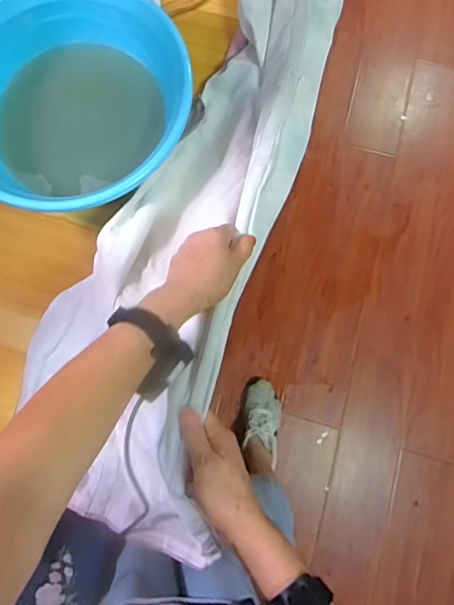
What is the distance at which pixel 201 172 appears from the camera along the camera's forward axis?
75.1cm

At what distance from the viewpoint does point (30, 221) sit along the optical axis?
0.73 metres

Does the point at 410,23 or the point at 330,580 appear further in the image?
the point at 410,23

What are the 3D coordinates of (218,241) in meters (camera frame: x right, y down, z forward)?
(-0.011, -0.069, 0.544)

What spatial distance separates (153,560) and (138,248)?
0.46 m

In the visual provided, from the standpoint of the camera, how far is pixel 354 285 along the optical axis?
147.3 centimetres

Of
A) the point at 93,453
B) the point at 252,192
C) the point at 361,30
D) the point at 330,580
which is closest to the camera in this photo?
the point at 93,453

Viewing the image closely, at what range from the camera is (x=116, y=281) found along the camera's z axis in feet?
2.12

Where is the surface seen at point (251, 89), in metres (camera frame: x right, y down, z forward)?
(0.035, -0.324, 0.735)

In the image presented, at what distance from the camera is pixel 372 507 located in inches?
55.62

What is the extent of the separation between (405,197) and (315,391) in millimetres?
631

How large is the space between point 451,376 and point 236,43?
3.566 ft

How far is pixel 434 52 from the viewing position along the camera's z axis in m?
1.58

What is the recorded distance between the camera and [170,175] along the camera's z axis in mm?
712

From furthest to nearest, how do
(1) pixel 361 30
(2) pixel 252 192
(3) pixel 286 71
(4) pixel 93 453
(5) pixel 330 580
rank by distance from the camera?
(1) pixel 361 30
(5) pixel 330 580
(3) pixel 286 71
(2) pixel 252 192
(4) pixel 93 453

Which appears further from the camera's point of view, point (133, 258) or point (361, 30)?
point (361, 30)

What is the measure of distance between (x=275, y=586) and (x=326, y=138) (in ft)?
4.44

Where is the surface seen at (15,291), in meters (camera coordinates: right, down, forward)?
(-0.313, -0.020, 0.730)

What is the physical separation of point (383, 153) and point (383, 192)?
117 millimetres

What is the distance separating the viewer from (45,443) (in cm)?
36.6

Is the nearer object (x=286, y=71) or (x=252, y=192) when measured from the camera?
(x=252, y=192)

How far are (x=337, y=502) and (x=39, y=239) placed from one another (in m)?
1.06

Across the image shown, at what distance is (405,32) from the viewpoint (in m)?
1.59
